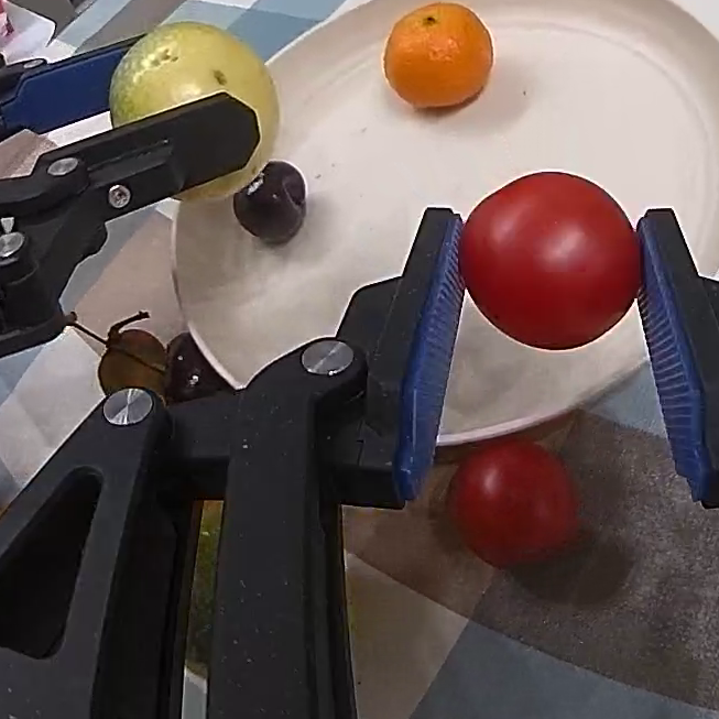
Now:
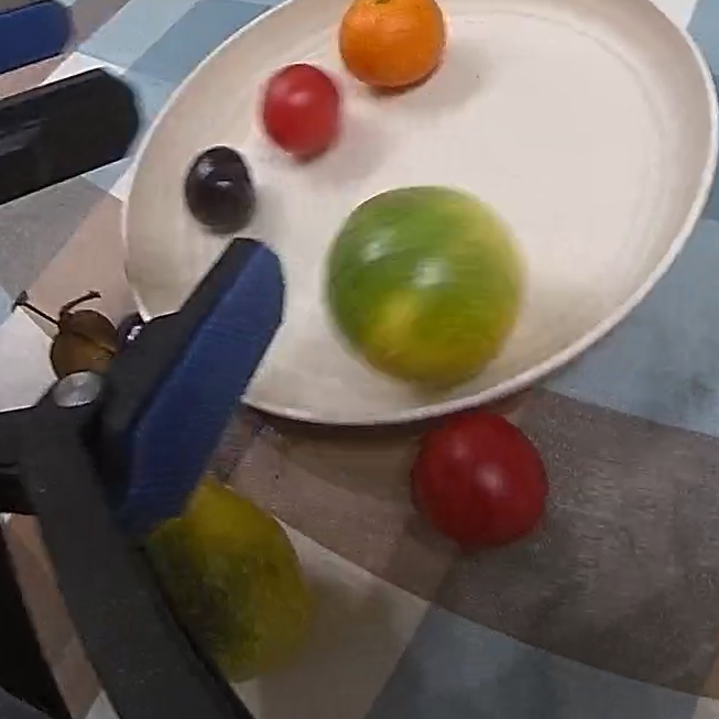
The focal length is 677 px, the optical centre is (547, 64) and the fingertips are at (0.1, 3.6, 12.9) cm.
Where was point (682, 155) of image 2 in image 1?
out of view
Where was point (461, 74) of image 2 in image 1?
[508, 92]
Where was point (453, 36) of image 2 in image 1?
[498, 55]
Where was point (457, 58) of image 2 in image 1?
[503, 77]
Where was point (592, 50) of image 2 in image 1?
[638, 67]
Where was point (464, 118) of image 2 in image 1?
[511, 137]
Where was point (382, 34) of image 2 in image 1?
[429, 56]
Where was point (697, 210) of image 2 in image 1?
out of view
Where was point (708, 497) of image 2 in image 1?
out of view
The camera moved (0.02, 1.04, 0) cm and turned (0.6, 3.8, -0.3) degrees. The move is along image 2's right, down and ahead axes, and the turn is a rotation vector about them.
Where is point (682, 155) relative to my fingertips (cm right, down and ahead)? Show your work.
In image 1: out of view, so can't triangulate
Depth: about 21.1 cm
Right of the camera = (x - centre x) * depth / focal length = (682 - 547) * 21.1 / 677 = 4.2 cm
Down from the camera = (y - centre y) * depth / focal length = (155 - 64) * 21.1 / 677 = 2.8 cm
Offset = (right, down, depth) - fingertips = (4.2, 2.8, 21.1) - (0.1, 3.6, 12.9) = (4.1, -0.8, 8.2) cm
Between the fingers? no
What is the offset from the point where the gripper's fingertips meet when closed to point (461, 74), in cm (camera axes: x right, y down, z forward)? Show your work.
In image 1: (508, 92)
Lens distortion: small
Corrected for the turn = (508, 92) rotated by (-0.6, -3.8, 0.3) degrees = (463, 99)
Shift in y = 99 - 74 = 25 px
Pixels from centre = 99 - 64 = 35 px
Depth = (focal length * move down - pixels from centre * move ahead) / shift = (677 * 1.04 - 35 * 0) / 25 = (704.08 - 0) / 25 = 704.08 / 25 = 28.2 cm
Right of the camera = (x - centre x) * depth / focal length = (461 - 547) * 28.2 / 677 = -3.6 cm
Down from the camera = (y - centre y) * depth / focal length = (74 - 64) * 28.2 / 677 = 0.4 cm
Offset = (right, down, depth) - fingertips = (-3.6, 0.4, 28.2) - (0.1, 3.6, 12.9) = (-3.7, -3.2, 15.3) cm
Between the fingers? no
